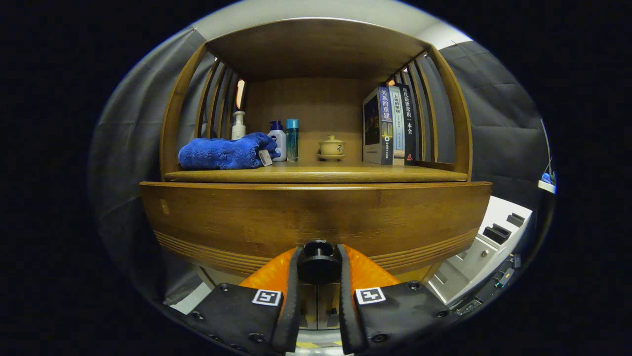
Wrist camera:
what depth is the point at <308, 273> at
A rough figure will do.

roughly 0.11 m

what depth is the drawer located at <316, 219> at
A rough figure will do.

roughly 0.15 m

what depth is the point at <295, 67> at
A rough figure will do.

roughly 0.40 m

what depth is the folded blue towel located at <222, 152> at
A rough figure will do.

roughly 0.22 m

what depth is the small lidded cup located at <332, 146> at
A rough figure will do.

roughly 0.47 m

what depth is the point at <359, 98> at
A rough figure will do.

roughly 0.50 m

